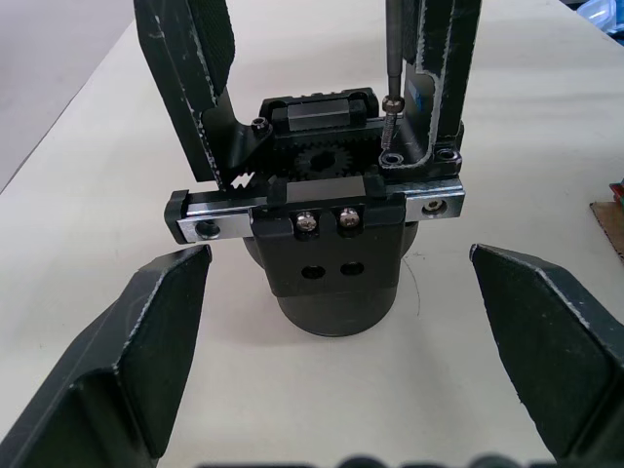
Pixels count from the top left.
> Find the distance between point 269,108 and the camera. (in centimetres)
12.0 centimetres
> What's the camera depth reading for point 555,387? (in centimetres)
7.0 centimetres
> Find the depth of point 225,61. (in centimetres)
8.1 centimetres
